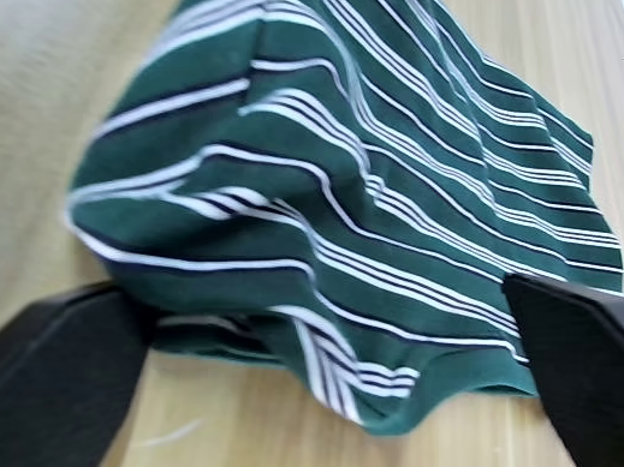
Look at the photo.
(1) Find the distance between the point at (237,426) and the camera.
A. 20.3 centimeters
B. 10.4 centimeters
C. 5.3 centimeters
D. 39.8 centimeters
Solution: B
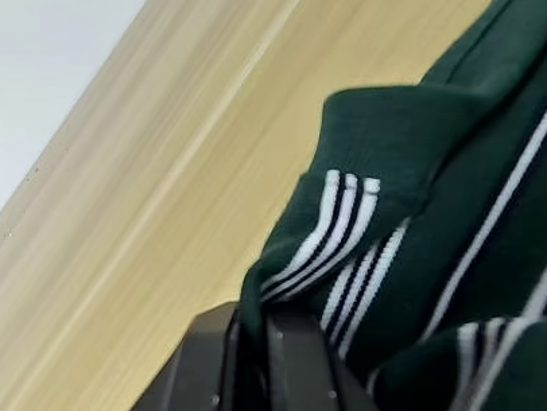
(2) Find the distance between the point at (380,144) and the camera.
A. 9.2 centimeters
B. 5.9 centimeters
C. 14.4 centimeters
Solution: A
